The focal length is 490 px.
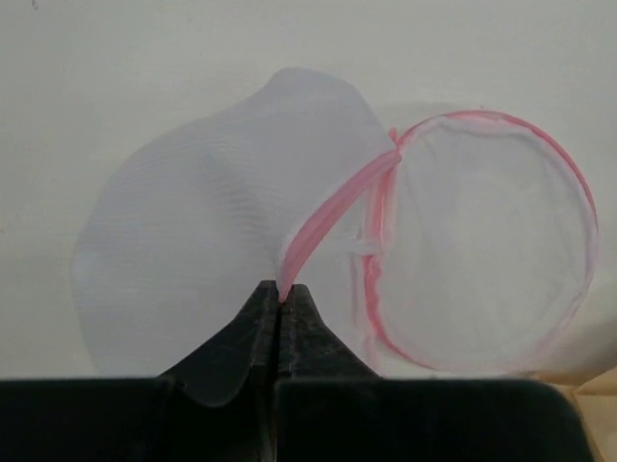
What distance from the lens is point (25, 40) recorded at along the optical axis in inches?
11.56

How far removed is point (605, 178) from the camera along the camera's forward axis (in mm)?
325

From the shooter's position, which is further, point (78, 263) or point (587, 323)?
point (587, 323)

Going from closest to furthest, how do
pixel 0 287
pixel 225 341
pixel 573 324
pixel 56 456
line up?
pixel 56 456 < pixel 225 341 < pixel 0 287 < pixel 573 324

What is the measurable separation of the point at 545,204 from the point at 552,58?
100mm

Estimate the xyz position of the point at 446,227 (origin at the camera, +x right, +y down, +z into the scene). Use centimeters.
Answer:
(8.8, -0.2, 30.9)

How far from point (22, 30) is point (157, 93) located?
91 millimetres

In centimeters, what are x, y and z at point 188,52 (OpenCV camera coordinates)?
(-7.5, -11.2, 30.2)

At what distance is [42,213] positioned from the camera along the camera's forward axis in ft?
0.936

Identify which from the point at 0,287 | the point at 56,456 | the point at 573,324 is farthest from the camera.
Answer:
the point at 573,324

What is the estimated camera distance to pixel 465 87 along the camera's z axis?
0.319m

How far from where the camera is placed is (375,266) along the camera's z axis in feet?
0.989

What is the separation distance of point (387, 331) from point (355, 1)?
0.699ft

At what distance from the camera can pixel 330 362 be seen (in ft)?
0.275

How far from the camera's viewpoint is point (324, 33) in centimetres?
31.2

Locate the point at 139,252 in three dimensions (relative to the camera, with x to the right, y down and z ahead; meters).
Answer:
(-0.102, 0.013, 0.289)

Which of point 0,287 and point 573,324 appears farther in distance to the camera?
point 573,324

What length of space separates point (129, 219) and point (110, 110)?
68 mm

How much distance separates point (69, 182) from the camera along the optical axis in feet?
0.946

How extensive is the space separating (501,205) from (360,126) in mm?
104

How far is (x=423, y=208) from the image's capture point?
0.308 m

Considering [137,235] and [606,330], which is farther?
[606,330]

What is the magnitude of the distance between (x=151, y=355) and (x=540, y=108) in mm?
296
